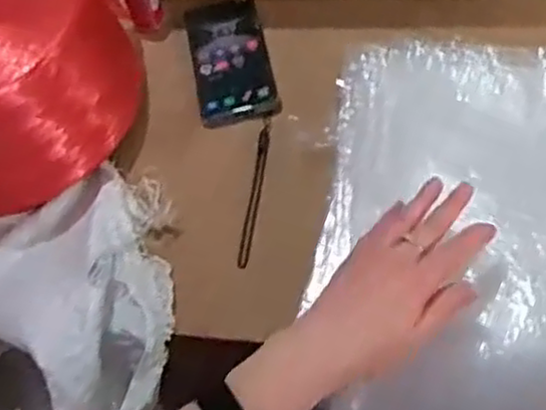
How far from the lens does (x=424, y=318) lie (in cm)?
48.9

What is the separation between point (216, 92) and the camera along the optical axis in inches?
28.20

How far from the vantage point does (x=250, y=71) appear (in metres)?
0.734

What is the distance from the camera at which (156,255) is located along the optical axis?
63.7 cm

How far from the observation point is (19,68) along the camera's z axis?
60.7cm

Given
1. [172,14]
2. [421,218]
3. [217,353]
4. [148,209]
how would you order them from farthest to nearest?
[172,14] → [148,209] → [217,353] → [421,218]

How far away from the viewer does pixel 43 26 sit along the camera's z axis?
624 mm

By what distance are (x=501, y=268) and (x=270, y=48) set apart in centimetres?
34.3

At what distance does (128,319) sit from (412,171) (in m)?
0.258

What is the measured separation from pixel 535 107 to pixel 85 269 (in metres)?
0.409

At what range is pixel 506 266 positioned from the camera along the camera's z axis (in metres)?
0.551

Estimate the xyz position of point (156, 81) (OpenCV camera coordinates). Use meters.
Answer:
(-0.108, -0.120, 0.730)

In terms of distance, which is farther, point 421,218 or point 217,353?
point 217,353

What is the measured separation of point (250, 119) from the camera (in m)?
0.703

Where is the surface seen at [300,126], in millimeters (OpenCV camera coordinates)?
(28, -74, 678)

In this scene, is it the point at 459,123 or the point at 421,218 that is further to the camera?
the point at 459,123

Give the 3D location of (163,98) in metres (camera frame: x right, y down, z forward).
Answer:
(-0.100, -0.102, 0.721)

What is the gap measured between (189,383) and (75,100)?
257 mm

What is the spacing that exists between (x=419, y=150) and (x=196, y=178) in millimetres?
202

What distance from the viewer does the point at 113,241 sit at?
0.634 metres

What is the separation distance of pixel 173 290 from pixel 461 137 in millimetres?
276

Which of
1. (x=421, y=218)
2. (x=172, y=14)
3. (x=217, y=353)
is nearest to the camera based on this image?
(x=421, y=218)
